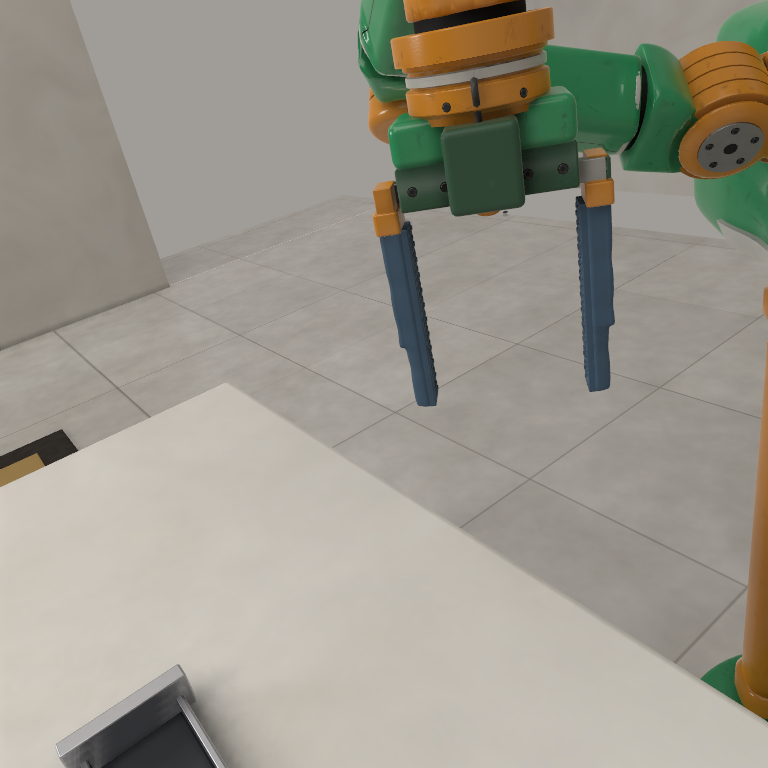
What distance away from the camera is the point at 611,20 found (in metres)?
3.766

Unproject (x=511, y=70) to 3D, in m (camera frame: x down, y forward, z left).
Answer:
(-0.127, 0.279, -0.052)

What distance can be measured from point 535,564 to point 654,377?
926 mm

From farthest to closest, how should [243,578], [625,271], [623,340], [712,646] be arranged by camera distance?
[625,271] → [623,340] → [712,646] → [243,578]

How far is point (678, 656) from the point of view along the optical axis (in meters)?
1.316

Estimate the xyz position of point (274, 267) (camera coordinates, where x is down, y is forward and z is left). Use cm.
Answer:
(-69.8, 411.2, 65.6)

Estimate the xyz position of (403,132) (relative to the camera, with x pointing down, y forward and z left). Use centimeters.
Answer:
(-11.1, 30.2, -0.9)

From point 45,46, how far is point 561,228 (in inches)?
110.73

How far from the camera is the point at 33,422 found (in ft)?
9.199

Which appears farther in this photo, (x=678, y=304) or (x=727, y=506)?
(x=678, y=304)

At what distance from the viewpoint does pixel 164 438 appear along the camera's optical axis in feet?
3.088

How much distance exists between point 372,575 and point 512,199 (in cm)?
43.2

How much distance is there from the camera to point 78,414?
9.157 feet

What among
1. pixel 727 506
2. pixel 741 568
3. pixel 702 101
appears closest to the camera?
pixel 702 101

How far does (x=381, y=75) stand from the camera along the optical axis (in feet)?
1.338

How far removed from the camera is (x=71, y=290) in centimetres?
382.7

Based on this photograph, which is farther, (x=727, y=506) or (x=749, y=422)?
(x=749, y=422)

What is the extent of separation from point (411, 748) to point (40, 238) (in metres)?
3.826

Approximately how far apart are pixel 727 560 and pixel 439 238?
2.827 meters

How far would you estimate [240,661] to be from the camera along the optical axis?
1.878ft

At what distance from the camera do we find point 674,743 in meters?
0.446

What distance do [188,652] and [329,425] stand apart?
1747 mm

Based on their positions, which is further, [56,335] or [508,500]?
[56,335]
